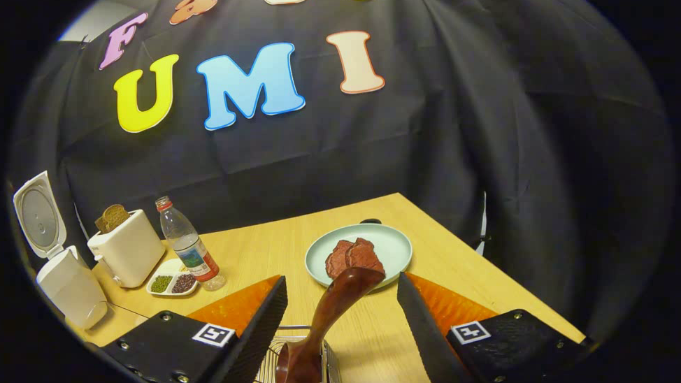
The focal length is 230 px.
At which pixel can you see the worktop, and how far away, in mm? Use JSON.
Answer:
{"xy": [256, 249], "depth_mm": 496}

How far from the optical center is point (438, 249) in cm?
36.9

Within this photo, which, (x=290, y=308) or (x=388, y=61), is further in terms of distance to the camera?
(x=388, y=61)

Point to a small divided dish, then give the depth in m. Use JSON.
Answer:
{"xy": [168, 281], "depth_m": 0.366}

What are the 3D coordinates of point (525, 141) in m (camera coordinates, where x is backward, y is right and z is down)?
(-0.464, 0.523, -0.153)

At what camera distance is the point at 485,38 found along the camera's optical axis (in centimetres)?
44.1

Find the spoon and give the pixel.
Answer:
(326, 319)

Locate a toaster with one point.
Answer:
(126, 253)

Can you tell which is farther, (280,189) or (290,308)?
(280,189)

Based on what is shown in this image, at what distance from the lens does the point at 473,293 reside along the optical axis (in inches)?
9.83

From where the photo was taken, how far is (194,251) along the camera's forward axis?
12.85 inches

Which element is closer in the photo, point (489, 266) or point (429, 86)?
point (489, 266)

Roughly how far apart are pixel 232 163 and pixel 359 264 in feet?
1.79

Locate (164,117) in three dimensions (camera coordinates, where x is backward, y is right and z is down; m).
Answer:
(-0.567, -0.616, -0.286)

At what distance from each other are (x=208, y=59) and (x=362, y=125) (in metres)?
0.62

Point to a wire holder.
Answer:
[333,382]

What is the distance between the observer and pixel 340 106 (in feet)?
2.22

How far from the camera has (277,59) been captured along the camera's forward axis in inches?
23.95

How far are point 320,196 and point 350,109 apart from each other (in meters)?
0.33

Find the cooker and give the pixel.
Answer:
(70, 288)

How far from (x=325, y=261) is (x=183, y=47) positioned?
93.1 centimetres

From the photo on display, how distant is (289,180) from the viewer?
27.99 inches

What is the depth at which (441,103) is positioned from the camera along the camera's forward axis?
2.154 ft
